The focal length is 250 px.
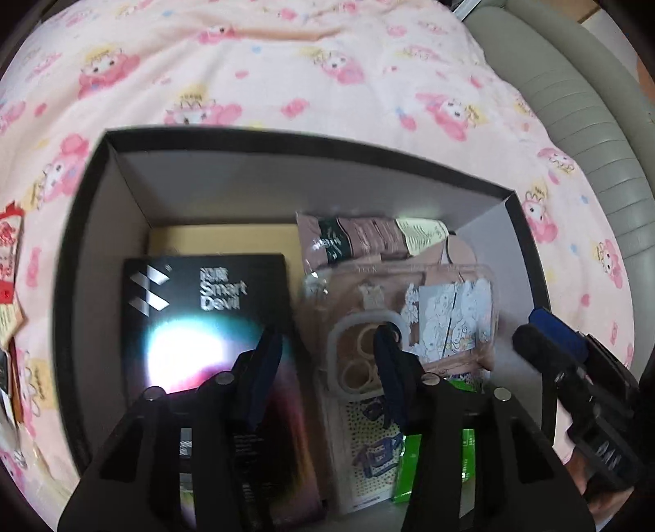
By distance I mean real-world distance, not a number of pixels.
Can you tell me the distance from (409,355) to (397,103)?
10.95 inches

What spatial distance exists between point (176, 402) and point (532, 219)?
0.373 meters

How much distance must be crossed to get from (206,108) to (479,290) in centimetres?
29.6

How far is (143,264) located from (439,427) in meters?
0.157

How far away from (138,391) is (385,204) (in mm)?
200

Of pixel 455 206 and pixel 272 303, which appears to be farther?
pixel 455 206

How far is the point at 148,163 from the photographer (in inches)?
3.76

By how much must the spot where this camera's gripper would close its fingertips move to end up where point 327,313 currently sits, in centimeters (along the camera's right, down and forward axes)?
(0.1, -1.0, 0.6)

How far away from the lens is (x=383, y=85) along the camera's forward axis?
0.251 metres

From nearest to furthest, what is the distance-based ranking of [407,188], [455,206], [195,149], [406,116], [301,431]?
[195,149] < [301,431] < [407,188] < [455,206] < [406,116]

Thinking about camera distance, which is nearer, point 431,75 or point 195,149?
point 195,149

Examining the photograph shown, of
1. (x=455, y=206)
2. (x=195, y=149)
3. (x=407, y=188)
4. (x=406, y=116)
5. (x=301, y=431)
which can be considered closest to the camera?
(x=195, y=149)

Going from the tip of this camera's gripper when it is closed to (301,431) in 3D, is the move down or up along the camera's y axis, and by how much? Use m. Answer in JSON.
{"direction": "down", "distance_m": 0.059}

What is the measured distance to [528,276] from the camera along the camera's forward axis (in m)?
0.161

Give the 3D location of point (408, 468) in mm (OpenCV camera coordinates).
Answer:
(57, 138, 124)

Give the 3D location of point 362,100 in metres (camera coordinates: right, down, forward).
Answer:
(0.040, -0.184, 0.230)

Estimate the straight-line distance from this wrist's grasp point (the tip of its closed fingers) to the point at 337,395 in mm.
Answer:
41

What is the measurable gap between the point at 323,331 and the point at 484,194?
0.163 metres

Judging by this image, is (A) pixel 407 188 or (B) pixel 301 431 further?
(A) pixel 407 188

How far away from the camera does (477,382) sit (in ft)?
0.583

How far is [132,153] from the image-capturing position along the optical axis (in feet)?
0.280

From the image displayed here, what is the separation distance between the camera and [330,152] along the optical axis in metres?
0.117

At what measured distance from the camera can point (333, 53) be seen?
0.247 meters

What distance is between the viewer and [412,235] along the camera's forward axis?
188 millimetres

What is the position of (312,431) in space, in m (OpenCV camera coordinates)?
(-0.008, 0.097, 0.126)

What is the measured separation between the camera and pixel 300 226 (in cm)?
17.2

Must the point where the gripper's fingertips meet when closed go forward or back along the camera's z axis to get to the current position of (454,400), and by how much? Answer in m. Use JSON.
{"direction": "back", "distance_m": 0.069}
